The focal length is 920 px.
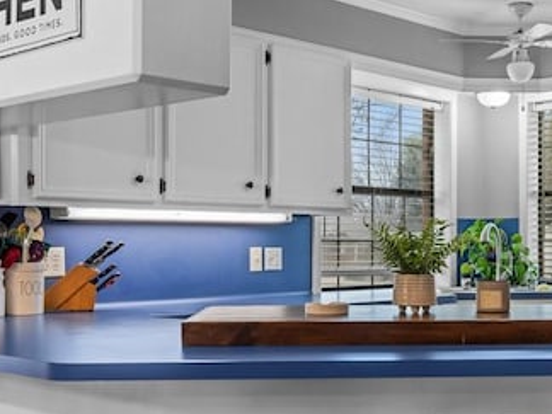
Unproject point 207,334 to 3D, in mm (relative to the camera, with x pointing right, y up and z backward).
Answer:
(-180, -337, -2437)

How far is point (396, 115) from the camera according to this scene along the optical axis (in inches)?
215

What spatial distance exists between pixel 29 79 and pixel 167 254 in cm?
191

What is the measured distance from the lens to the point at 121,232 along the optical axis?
425cm

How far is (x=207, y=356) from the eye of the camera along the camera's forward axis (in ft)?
7.44

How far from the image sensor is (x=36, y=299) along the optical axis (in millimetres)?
3691

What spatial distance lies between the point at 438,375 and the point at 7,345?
49.0 inches

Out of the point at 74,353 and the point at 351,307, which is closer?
the point at 74,353

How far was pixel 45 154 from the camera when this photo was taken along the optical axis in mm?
3663

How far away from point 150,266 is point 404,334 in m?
2.11

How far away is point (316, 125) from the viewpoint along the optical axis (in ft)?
15.3

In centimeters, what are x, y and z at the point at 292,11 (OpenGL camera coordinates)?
(9, 100, -475)

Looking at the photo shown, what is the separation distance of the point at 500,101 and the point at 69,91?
326 cm

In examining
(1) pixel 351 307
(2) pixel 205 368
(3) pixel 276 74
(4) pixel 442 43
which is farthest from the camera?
(4) pixel 442 43

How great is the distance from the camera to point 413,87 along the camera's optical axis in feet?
17.8

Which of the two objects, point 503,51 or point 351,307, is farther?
point 503,51

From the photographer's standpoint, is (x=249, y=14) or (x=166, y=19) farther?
(x=249, y=14)

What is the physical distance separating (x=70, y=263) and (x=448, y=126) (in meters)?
2.63

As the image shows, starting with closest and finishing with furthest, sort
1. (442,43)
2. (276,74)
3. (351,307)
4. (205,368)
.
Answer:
(205,368)
(351,307)
(276,74)
(442,43)

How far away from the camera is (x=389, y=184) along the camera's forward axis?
17.8 ft

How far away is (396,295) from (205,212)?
1.83m

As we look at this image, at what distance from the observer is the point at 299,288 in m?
4.91

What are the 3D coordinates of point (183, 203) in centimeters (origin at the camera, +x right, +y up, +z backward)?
(-41, 1, -413)
